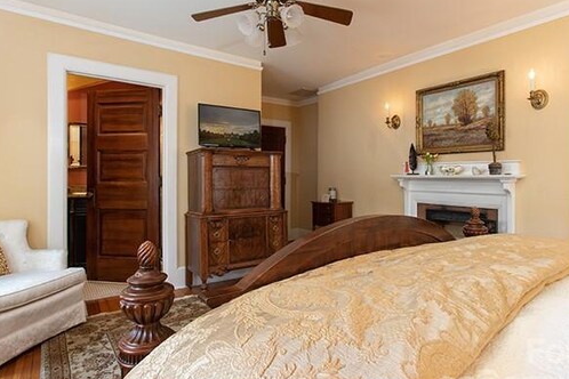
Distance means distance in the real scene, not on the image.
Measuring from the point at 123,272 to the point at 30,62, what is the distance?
90.1 inches

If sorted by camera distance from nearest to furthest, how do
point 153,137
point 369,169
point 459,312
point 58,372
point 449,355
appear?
point 449,355 → point 459,312 → point 58,372 → point 153,137 → point 369,169

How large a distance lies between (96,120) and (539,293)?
14.1ft

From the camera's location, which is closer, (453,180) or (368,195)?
(453,180)

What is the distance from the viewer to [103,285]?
12.3 feet

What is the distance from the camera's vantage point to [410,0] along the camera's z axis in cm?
269

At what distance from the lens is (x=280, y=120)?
20.1ft

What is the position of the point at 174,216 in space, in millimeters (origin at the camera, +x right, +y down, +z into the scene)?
(-1191, 287, 3653)

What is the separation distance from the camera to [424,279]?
3.27 ft

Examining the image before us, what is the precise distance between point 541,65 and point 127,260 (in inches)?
181

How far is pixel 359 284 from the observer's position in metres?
0.95

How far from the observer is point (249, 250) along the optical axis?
3.61m

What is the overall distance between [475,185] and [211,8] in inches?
120

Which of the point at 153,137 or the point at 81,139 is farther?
the point at 81,139

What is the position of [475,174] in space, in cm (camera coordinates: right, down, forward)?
(195, -16, 339)

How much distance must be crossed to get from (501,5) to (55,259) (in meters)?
4.19

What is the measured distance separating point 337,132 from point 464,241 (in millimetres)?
3639

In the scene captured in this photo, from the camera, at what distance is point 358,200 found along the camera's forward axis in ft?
15.7

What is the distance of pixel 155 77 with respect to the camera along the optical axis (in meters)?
3.48

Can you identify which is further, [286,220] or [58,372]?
[286,220]

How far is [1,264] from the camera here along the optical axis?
247 centimetres

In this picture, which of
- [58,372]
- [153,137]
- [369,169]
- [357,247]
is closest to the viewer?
[357,247]

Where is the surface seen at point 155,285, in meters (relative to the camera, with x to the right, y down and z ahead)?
(-0.34, 0.25, 0.89)
